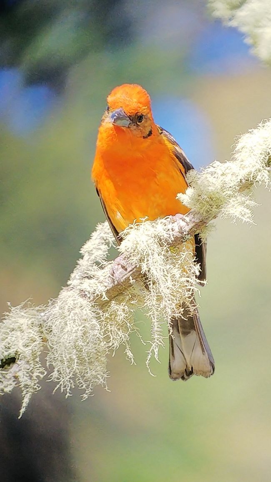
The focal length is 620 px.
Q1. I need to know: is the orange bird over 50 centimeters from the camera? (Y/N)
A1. N

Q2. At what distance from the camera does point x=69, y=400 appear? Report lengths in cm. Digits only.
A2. 35.7

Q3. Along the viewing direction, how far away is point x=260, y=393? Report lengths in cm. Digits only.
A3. 33.3

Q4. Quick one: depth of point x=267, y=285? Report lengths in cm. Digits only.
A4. 34.0

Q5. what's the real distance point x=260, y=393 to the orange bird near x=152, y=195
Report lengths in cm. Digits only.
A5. 12.3

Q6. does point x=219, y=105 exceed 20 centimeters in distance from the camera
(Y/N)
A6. Y

